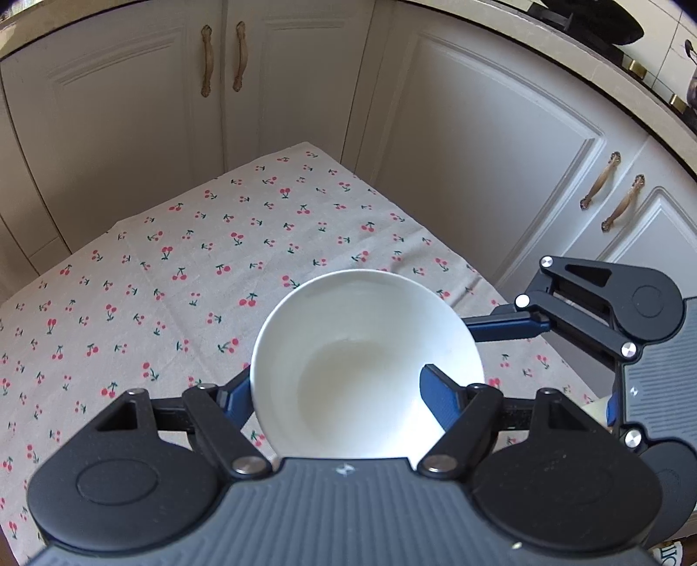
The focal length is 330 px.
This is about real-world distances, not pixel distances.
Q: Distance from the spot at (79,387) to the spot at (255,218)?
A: Just about 242 mm.
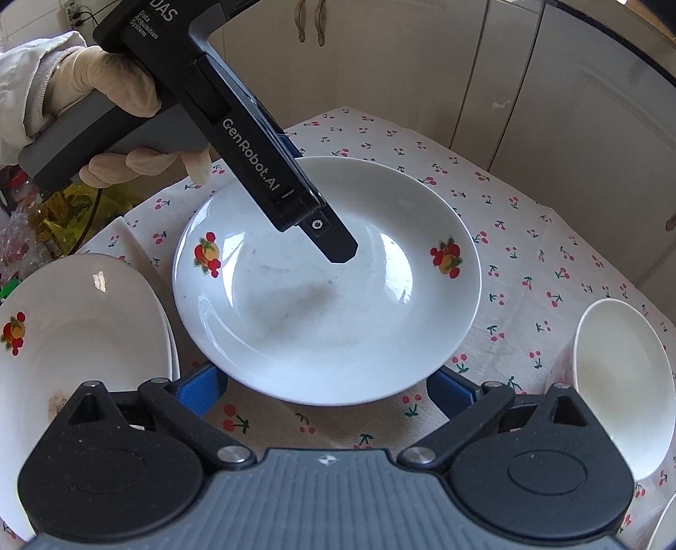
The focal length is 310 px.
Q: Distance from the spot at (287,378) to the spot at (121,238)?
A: Just about 190 mm.
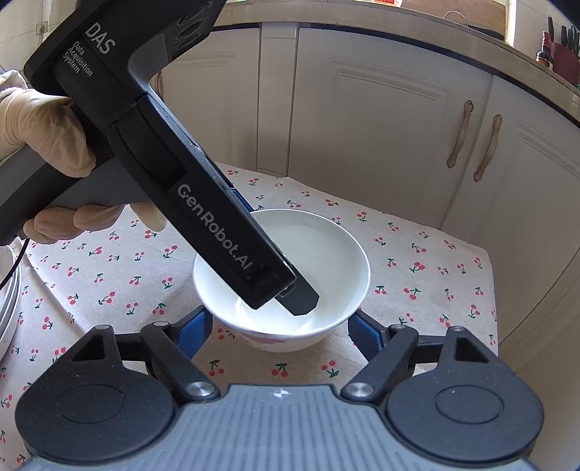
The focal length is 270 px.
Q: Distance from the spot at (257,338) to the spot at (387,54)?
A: Just about 496 mm.
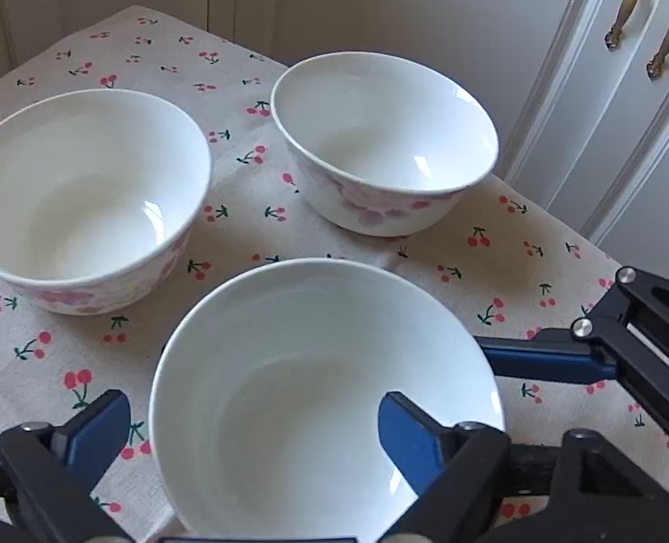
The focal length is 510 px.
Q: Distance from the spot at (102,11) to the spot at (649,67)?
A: Just about 700 mm.
